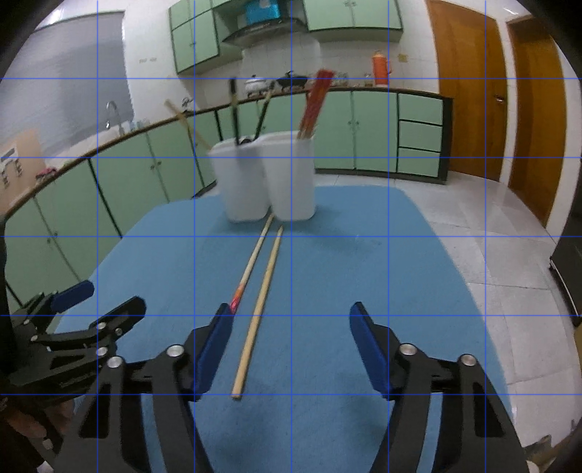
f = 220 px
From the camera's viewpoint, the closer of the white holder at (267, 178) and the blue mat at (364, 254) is the blue mat.
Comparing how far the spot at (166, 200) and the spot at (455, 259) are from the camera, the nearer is the spot at (455, 259).
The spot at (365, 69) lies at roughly 157.3 centimeters from the camera.
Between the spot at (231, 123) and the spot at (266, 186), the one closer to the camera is the spot at (266, 186).
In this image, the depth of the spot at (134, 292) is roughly 24.7 centimeters.
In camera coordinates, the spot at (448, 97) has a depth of 108.8 centimeters.
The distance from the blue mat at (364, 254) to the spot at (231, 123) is 213.0 centimeters.
